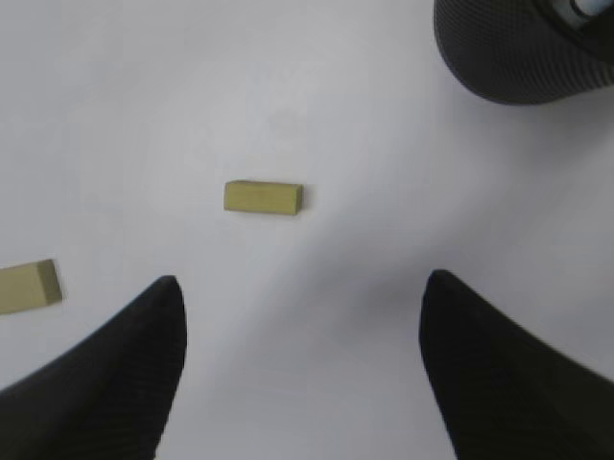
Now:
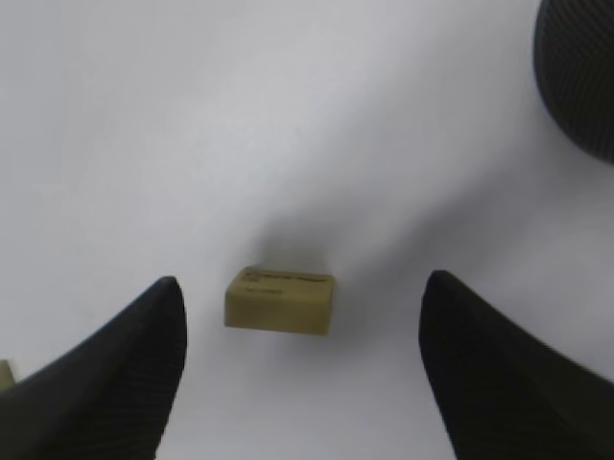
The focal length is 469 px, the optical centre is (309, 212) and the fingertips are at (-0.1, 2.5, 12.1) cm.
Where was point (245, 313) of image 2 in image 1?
[238, 201]
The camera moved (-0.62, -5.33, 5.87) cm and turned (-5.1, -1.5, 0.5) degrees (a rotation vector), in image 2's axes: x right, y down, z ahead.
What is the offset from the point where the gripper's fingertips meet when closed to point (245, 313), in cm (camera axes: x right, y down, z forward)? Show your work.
Match in image 1: (238, 201)
Lens distortion: small
Corrected for the turn = (238, 201) rotated by (5.1, 1.5, -0.5) degrees = (250, 160)
Shift in y = 160 - 313 = -153 px
Pixels from centre = 160 - 212 = -52 px
Depth = (focal length * move down - pixels from centre * move ahead) / shift = (469 * (-5.33) - (-52) * 5.87) / (-153) = (-2499.77 - (-305.24)) / (-153) = -2194.53 / (-153) = 14.3 cm
Right of the camera = (x - centre x) * depth / focal length = (245 - 309) * 14.3 / 469 = -2.0 cm
Down from the camera = (y - centre y) * depth / focal length = (313 - 212) * 14.3 / 469 = 3.1 cm
Offset = (right, down, depth) - fingertips = (-2.0, 3.1, 14.3) - (-0.1, 2.5, 12.1) = (-1.9, 0.6, 2.2) cm
Between the fingers? no
